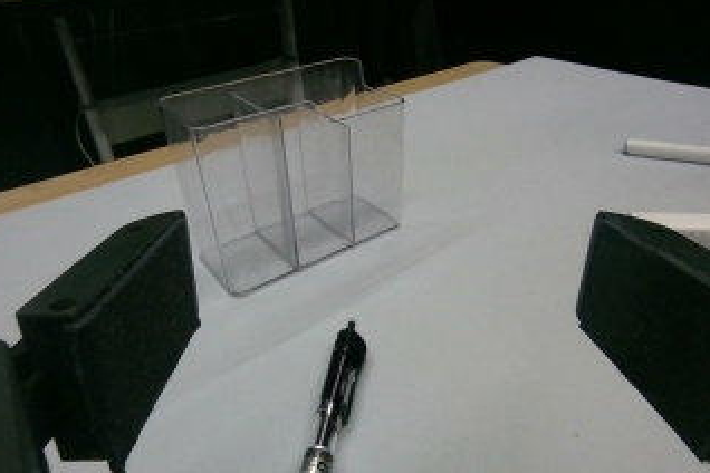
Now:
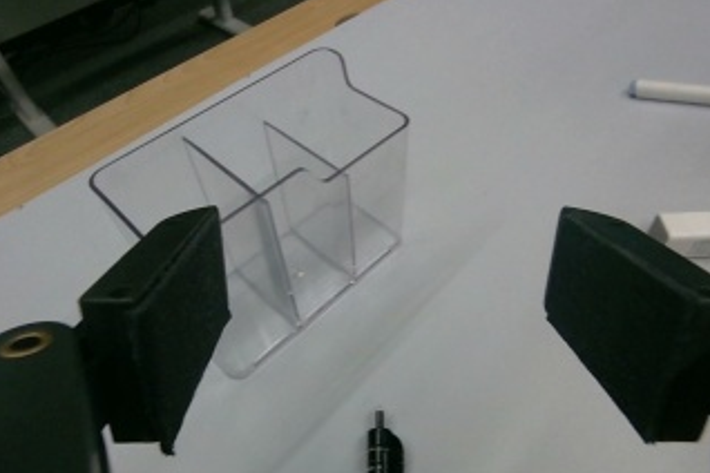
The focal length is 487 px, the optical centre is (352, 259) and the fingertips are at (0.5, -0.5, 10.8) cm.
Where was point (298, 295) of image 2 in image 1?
[300, 249]
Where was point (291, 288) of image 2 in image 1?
[296, 242]
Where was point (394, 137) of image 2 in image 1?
[391, 108]
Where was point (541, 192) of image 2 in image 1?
[532, 206]
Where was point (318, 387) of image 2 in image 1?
[303, 309]
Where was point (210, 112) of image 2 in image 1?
[254, 83]
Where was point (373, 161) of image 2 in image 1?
[371, 122]
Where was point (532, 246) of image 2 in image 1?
[518, 238]
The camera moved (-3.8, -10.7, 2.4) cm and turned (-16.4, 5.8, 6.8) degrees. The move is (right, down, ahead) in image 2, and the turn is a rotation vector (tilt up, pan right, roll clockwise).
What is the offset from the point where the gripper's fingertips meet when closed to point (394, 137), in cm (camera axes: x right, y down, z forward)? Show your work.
In image 1: (391, 108)
Lens distortion: small
With the camera's turn undone = (391, 108) rotated by (16.4, -5.8, -6.8) degrees = (314, -66)
Disparity in y = -66 - 137 = -203 px
Pixels from centre = -66 - 259 = -325 px
Depth = (focal length · move down - pixels from centre · move ahead) / disparity = (487 · (-10.7) - (-325) · 2.4) / (-203) = (-5210.9 - (-780)) / (-203) = -4430.9 / (-203) = 21.8 cm
Right of the camera = (x - centre x) · depth / focal length = (394 - 352) · 21.8 / 487 = 1.9 cm
Down from the camera = (y - centre y) · depth / focal length = (137 - 259) · 21.8 / 487 = -5.5 cm
Offset = (right, down, depth) - fingertips = (1.9, -5.5, 21.8) - (0.5, -0.5, 10.8) = (1.4, -5.0, 11.0) cm
Would closing now pinch that exact spot? no
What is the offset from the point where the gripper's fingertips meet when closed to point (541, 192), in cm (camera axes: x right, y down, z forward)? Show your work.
In image 1: (532, 206)
Lens distortion: small
With the camera's turn undone = (532, 206) rotated by (16.4, -5.8, -6.8) degrees = (473, 41)
Disparity in y = 41 - 192 = -151 px
Pixels from centre = 41 - 259 = -218 px
Depth = (focal length · move down - pixels from centre · move ahead) / disparity = (487 · (-10.7) - (-218) · 2.4) / (-151) = (-5210.9 - (-523.2)) / (-151) = -4687.7 / (-151) = 31.0 cm
Right of the camera = (x - centre x) · depth / focal length = (541 - 352) · 31.0 / 487 = 12.0 cm
Down from the camera = (y - centre y) · depth / focal length = (192 - 259) · 31.0 / 487 = -4.3 cm
Offset = (right, down, depth) - fingertips = (12.0, -4.3, 31.0) - (0.5, -0.5, 10.8) = (11.5, -3.8, 20.2) cm
Would closing now pinch that exact spot? no
